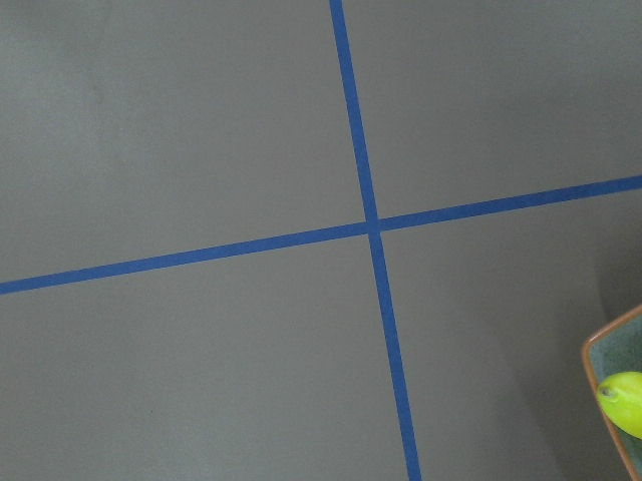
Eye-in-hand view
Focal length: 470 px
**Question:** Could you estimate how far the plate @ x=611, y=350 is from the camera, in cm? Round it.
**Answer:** 29 cm

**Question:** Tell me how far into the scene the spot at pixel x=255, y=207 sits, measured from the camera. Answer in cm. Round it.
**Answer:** 39 cm

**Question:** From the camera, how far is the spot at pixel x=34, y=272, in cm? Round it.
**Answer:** 41 cm

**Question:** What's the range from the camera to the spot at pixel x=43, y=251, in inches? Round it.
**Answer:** 16 in

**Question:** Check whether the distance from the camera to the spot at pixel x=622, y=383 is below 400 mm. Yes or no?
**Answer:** yes

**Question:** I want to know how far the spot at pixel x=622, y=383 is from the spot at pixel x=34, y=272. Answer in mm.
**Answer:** 453 mm

